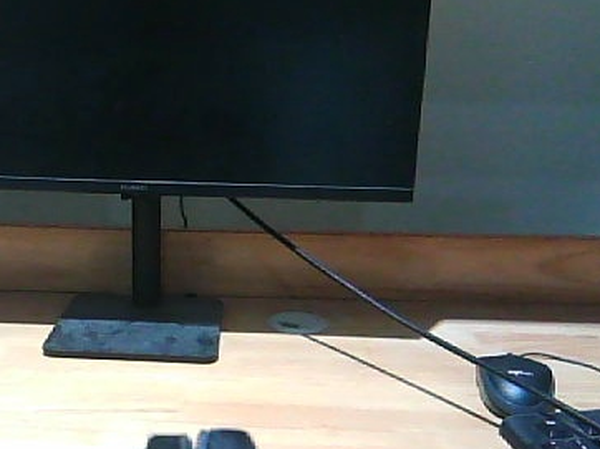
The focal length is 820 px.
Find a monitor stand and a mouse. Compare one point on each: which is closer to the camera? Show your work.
Monitor stand: at (135, 332), depth: about 85.8 cm
Mouse: at (512, 391), depth: about 71.2 cm
Comparison: 71.2 < 85.8
Answer: mouse
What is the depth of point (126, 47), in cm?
77.3
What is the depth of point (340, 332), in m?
0.893
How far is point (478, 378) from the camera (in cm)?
77.5
